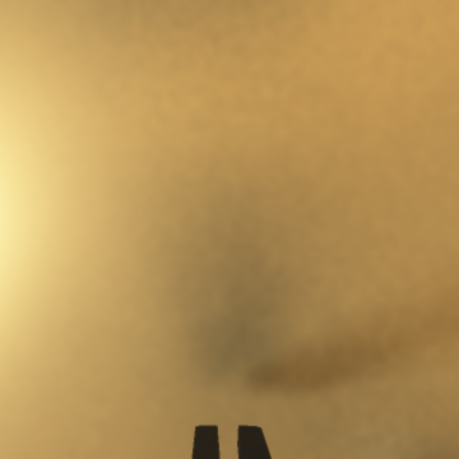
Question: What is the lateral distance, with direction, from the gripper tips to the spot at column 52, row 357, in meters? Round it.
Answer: Roughly 0.04 m to the left for the spot at column 52, row 357.

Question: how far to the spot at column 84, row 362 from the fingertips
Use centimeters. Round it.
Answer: Around 4 cm, I'd say.

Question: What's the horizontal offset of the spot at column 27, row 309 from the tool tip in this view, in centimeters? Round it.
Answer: 5 cm to the left, more or less.

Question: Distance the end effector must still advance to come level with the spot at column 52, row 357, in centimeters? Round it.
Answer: Around 1 cm to go.

